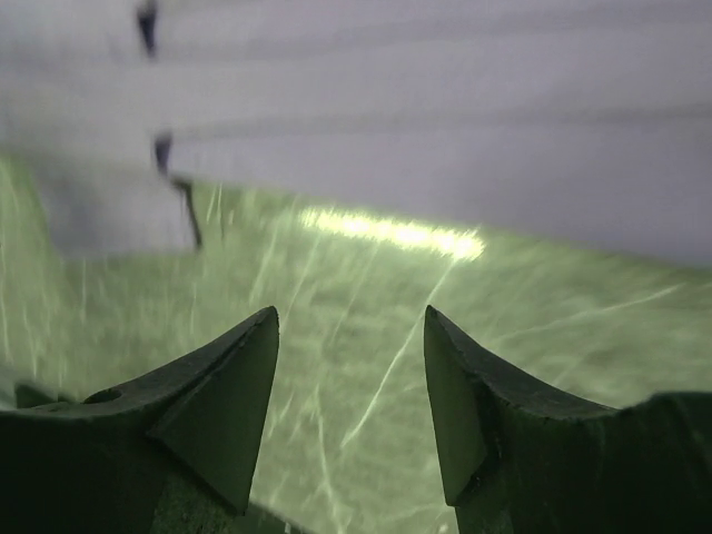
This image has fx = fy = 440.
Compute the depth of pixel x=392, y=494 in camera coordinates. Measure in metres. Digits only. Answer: 0.296
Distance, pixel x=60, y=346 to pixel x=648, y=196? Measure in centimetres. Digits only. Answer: 53.9
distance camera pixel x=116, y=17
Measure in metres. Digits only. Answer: 0.267
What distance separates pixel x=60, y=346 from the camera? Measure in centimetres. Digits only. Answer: 46.3
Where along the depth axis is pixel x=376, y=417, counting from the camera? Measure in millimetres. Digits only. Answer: 281
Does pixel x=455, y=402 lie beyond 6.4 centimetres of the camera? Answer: yes
